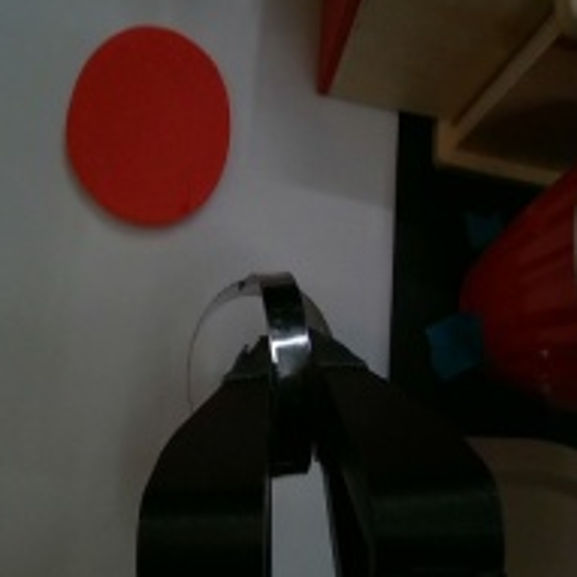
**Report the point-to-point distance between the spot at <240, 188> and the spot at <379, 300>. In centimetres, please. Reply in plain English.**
8.9 cm or so.

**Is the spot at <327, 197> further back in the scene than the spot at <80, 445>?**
Yes.

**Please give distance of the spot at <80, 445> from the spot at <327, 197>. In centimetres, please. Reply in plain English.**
16.1 cm or so.

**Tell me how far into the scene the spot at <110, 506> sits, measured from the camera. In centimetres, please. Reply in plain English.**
I'd say 21.8 cm.

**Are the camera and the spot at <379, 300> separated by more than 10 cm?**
Yes.

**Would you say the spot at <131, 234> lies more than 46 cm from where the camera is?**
No.

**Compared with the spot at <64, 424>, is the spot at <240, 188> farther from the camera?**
Yes.

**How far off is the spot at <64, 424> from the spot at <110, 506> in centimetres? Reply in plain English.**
Looks like 3.6 cm.

